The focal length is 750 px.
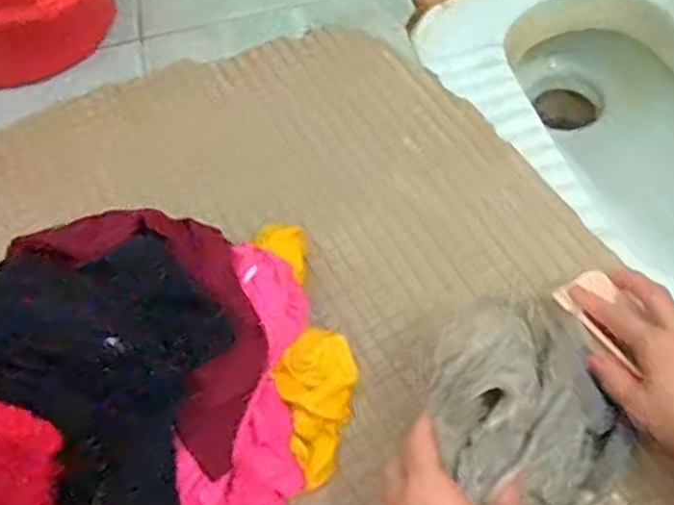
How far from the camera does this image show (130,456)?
1.581 feet

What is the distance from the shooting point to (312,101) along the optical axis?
0.755 m

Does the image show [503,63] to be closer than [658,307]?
No

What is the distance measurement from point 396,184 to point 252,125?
0.160m

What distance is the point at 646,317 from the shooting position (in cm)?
50.4

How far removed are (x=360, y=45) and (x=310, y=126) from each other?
10.7 centimetres

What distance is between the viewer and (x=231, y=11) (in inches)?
32.77

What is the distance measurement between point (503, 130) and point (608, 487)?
33.6 cm

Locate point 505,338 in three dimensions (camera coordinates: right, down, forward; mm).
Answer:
(107, 54, 470)

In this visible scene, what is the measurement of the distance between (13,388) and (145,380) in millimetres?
76

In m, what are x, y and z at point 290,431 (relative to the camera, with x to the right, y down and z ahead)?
(-0.032, 0.124, 0.532)

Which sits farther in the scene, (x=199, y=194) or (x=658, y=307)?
(x=199, y=194)

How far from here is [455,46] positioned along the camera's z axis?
0.773 m

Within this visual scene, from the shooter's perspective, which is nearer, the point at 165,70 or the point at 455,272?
the point at 455,272

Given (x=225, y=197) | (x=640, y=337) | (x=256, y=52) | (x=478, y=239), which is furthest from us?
(x=256, y=52)

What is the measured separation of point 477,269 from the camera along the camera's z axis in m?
0.623

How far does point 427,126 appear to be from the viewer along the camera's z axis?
2.346 feet

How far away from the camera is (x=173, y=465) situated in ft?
1.622

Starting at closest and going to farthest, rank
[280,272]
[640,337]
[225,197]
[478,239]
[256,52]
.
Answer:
[640,337]
[280,272]
[478,239]
[225,197]
[256,52]

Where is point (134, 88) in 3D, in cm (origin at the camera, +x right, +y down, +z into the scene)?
(-20.2, -16.5, 77.9)

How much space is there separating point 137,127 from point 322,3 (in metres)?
0.245

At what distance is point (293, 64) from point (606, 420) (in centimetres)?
47.2

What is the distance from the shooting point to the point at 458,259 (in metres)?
0.635
